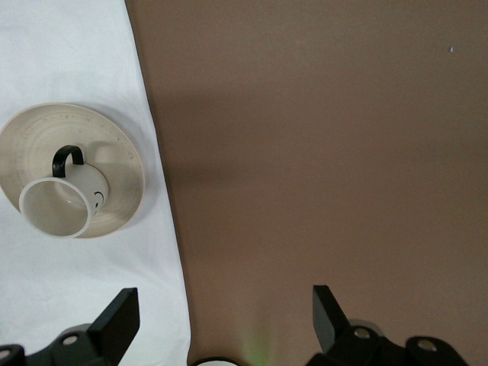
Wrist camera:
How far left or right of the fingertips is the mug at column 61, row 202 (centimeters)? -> 29.5 cm left
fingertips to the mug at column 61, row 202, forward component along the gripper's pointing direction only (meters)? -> around 0.330 m
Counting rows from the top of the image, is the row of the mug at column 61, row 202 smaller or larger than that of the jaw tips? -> smaller
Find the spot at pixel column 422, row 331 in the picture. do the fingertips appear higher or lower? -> higher
